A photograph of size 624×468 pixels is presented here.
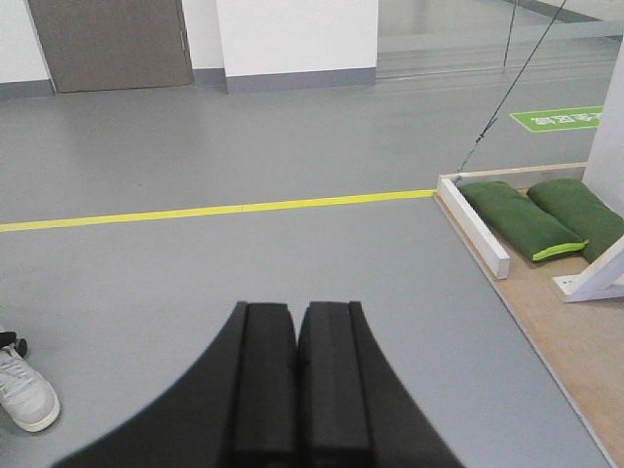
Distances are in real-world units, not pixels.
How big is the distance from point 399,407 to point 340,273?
141.9 centimetres

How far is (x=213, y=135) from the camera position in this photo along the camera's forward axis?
8.221 ft

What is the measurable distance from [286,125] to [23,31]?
1809 mm

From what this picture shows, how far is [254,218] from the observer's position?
1803 mm

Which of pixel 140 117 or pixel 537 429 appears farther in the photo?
pixel 140 117

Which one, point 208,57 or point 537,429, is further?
point 208,57

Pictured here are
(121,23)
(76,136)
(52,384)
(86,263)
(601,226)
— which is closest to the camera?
(52,384)

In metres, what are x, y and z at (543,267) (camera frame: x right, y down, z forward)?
(0.739, 0.166, 1.464)

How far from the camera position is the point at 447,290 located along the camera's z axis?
142.3 cm

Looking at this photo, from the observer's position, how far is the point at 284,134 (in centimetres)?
247.0

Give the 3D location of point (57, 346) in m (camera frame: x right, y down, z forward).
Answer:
(-0.653, 0.362, 1.310)

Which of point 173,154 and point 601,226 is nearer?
point 601,226

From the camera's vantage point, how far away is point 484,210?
1656 millimetres

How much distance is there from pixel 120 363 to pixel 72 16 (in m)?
2.530

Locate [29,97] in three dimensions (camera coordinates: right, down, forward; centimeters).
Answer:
(-177.2, -75.6, 319.7)

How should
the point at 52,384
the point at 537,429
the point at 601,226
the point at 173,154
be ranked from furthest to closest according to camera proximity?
the point at 173,154 → the point at 601,226 → the point at 52,384 → the point at 537,429

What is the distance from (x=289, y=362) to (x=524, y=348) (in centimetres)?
128.5

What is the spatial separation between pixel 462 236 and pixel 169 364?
1.018m

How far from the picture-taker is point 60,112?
2.915m

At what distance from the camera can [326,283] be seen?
1476 mm

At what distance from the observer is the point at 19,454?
105.2 centimetres

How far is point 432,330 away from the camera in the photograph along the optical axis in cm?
129.4

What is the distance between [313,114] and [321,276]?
1391 millimetres
